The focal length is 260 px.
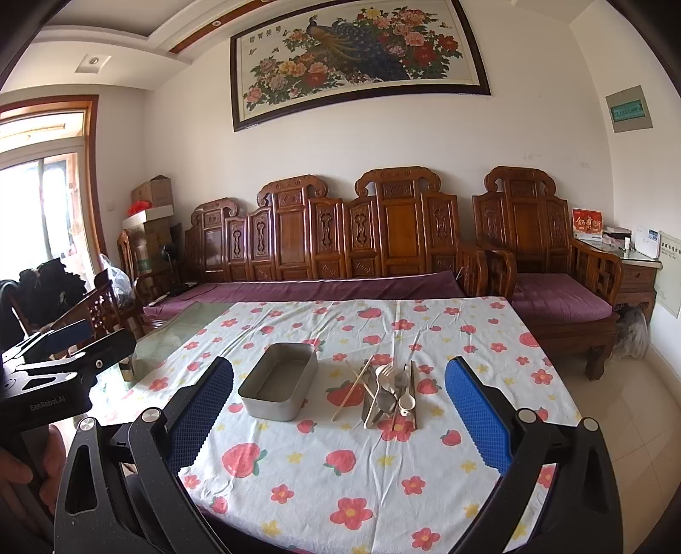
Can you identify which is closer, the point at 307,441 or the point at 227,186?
the point at 307,441

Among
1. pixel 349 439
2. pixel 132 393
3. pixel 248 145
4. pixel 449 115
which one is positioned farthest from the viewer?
pixel 248 145

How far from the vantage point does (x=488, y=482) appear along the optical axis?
0.856 feet

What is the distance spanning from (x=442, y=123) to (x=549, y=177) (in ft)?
2.564

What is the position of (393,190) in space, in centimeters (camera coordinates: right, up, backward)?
(32.8, 58.4, -148.4)

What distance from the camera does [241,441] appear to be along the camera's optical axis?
0.406 meters

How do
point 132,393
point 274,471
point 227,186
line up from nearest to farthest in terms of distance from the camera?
point 274,471 → point 132,393 → point 227,186

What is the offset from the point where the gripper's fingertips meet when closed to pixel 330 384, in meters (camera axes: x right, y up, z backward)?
(-0.020, -0.178, -0.426)

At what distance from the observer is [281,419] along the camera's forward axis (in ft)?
1.486

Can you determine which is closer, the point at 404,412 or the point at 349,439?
the point at 349,439

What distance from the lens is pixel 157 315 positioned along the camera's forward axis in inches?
57.71

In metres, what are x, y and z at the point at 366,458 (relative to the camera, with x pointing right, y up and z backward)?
(0.045, -0.276, -0.358)

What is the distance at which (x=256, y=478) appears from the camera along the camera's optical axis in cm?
32.9

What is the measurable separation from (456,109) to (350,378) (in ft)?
5.336

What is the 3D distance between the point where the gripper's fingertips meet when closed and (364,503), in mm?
311

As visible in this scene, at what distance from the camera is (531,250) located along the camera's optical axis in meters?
1.271

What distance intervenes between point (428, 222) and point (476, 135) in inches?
26.28

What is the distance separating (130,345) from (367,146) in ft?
5.441

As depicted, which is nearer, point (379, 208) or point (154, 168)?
point (379, 208)

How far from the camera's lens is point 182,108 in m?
1.650

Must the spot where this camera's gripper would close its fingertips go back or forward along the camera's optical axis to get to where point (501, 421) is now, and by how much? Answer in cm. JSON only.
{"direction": "back", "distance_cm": 6.1}

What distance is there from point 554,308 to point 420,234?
2.864 feet

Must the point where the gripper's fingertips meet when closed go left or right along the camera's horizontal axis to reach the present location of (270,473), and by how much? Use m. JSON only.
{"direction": "left", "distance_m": 0.114}

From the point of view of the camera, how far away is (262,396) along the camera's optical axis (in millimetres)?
527

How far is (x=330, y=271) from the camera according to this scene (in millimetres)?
1661

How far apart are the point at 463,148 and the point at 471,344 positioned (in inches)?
50.76

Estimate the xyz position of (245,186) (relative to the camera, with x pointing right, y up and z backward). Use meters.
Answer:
(-0.696, 0.752, -1.770)
